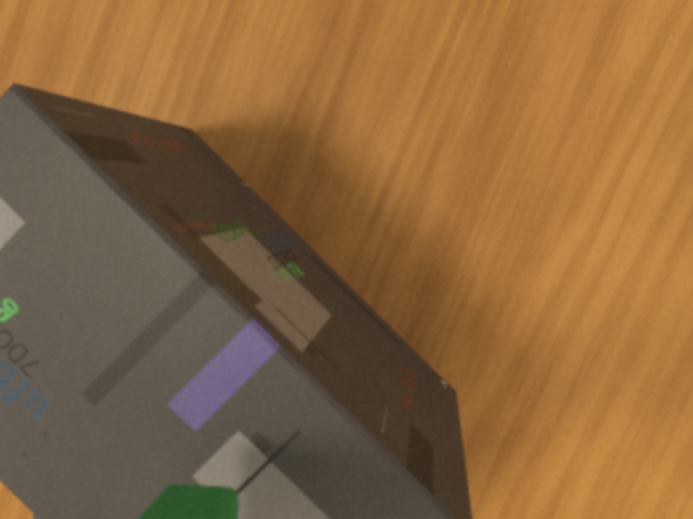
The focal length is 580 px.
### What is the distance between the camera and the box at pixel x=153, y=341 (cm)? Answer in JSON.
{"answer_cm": 9.5}

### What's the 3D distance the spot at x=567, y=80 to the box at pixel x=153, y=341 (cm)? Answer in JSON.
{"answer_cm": 11.6}

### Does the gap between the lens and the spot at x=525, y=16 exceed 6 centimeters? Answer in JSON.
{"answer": true}

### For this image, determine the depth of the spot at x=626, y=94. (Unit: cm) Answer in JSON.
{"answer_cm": 14.2}

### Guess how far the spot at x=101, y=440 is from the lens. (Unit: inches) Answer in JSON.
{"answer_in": 3.9}

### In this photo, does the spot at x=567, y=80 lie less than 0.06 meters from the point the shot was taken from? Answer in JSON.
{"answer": false}

